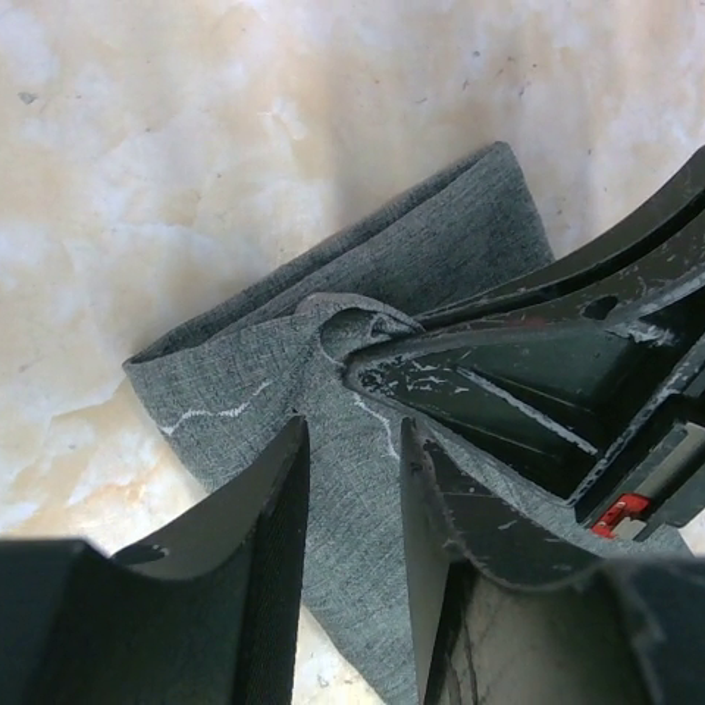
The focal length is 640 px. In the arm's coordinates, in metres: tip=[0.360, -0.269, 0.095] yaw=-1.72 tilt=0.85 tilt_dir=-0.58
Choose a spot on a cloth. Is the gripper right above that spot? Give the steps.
Cloth: at (243, 370)
Where the gripper would land: (288, 400)
Error right in the image ~ -0.012 m
Error up in the image ~ 0.009 m
Image right, in the arm's axes = (cos(yaw), sin(yaw)) = (cos(-1.72), sin(-1.72)) = (-0.149, -0.989)
Image up, in the arm's axes = (-sin(yaw), cos(yaw)) = (0.989, -0.149)
Move = error right * image right + error up * image up = -0.012 * (-0.149, -0.989) + 0.009 * (0.989, -0.149) = (0.011, 0.011) m
Goal = tip + move = (0.360, -0.269) + (0.011, 0.011) = (0.371, -0.258) m
Distance to move = sqrt(0.011**2 + 0.011**2) = 0.016 m
Lined up (within 0.02 m)? 0.016 < 0.02, so yes
